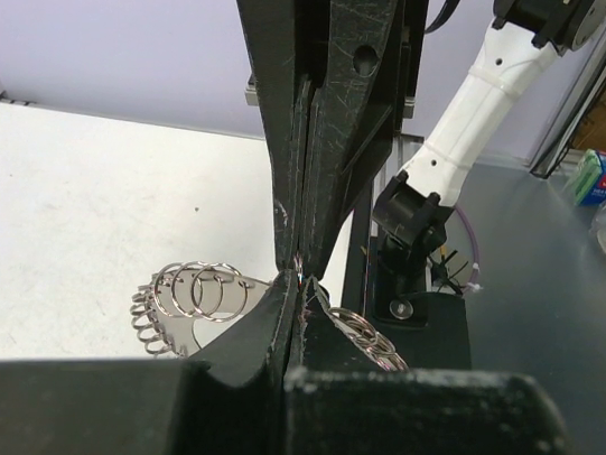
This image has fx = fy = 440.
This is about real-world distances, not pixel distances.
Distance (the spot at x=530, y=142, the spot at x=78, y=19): 0.81 metres
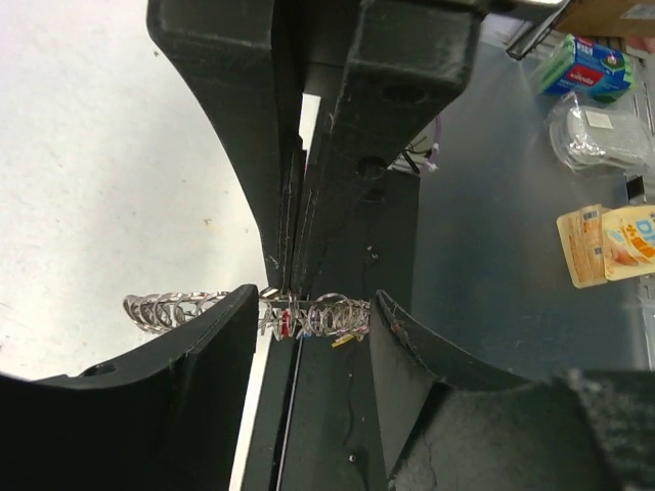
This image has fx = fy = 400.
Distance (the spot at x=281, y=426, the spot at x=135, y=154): 0.37 metres
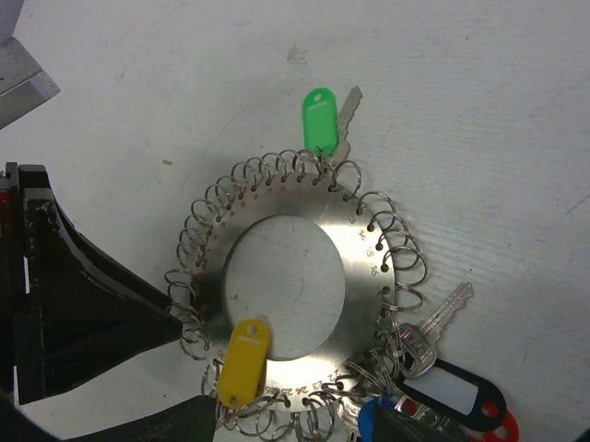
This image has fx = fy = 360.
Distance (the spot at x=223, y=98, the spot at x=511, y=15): 0.18 metres
